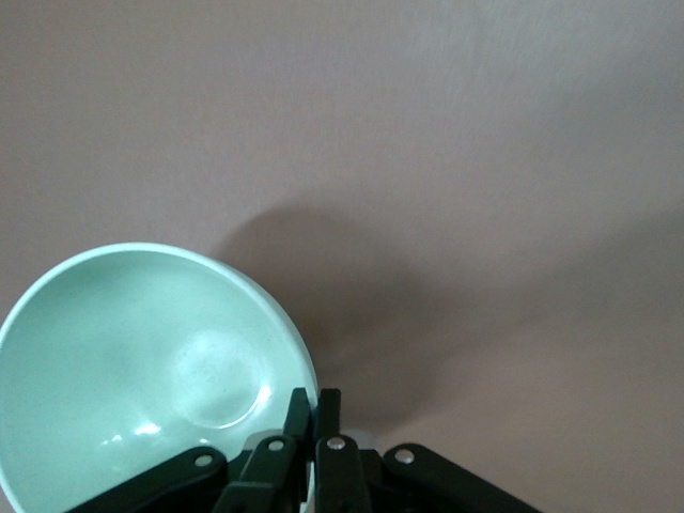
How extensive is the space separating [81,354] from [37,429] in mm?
32

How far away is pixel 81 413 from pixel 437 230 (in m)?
0.185

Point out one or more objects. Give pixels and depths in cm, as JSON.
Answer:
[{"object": "green bowl", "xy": [140, 364], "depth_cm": 19.4}]

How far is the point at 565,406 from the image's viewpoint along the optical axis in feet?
0.709

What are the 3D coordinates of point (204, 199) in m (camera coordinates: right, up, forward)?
(-0.075, 0.032, 0.222)

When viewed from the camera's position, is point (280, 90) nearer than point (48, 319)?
No

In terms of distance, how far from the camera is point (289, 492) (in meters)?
0.105

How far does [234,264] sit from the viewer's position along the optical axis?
0.744ft

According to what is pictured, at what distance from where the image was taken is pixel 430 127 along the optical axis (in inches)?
7.80

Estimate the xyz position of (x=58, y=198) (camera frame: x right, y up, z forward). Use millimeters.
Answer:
(-164, 34, 235)

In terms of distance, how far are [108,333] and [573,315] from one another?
0.724ft

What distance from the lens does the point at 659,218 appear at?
191mm

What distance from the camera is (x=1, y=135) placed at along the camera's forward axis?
232 mm

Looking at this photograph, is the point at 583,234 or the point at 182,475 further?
the point at 583,234

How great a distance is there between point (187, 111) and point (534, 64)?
0.171 m

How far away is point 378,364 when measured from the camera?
22.6 cm

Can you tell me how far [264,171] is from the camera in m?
0.214

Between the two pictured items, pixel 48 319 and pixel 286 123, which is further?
pixel 286 123
